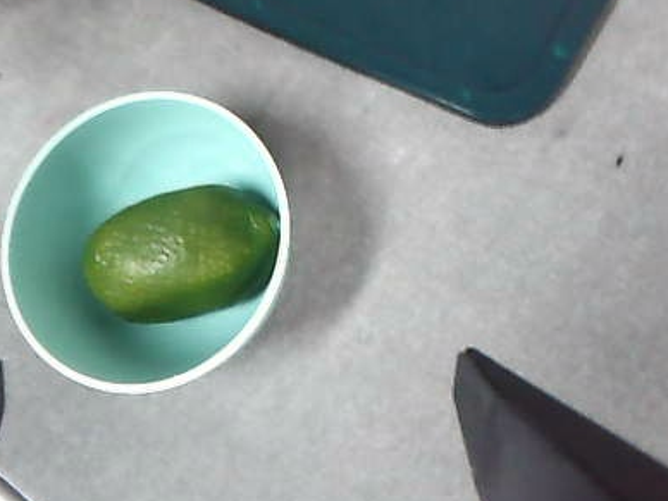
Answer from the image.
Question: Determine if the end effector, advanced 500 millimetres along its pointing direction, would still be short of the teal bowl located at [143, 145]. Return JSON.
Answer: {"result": false}

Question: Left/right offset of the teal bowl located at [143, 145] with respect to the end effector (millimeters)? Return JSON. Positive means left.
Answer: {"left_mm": 39}

